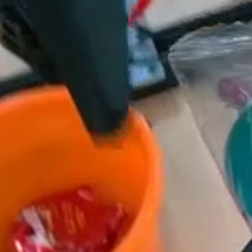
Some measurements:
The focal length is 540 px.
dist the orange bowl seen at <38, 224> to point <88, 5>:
350 mm
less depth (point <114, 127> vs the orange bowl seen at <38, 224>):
point <114, 127>
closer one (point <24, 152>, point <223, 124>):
point <223, 124>
